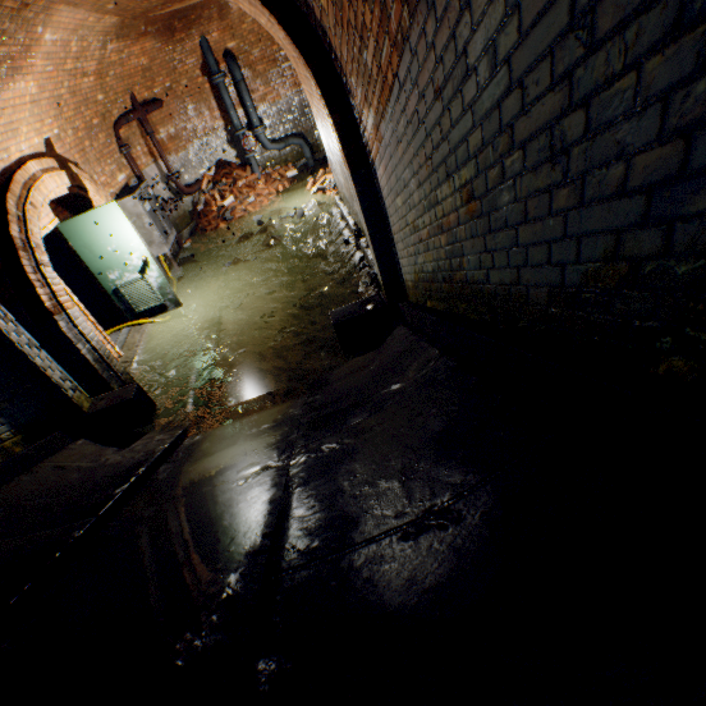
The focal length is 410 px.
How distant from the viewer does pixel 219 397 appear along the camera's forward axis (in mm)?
6129

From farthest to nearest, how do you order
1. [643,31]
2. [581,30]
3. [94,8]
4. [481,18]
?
[94,8]
[481,18]
[581,30]
[643,31]

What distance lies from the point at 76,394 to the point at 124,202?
5132mm

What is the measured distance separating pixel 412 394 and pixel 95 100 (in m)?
9.49

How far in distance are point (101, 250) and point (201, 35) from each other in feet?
22.1

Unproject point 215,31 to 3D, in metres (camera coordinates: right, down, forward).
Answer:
(-3.42, -7.87, 10.37)

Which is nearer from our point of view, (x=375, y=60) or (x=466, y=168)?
(x=466, y=168)

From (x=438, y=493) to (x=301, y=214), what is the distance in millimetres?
9075

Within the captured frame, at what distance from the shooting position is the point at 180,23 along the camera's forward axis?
9591mm

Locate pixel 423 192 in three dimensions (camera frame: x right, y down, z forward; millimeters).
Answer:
(450, -1026, 2739)

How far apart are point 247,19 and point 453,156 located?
11.6 metres

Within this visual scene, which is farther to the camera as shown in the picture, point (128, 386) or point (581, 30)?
point (128, 386)

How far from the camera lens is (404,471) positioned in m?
2.01

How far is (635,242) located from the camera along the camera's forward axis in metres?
1.08

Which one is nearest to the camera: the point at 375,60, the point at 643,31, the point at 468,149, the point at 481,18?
the point at 643,31

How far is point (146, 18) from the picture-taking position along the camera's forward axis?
8.53 metres

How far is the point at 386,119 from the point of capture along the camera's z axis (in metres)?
2.96

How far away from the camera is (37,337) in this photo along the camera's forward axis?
509cm

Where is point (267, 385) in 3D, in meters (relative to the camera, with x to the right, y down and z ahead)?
(-1.28, 0.51, 6.01)

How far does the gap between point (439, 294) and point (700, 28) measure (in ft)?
8.36

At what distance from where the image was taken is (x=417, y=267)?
12.3 ft

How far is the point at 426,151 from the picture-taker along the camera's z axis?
240 centimetres

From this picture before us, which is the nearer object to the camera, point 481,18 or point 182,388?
point 481,18
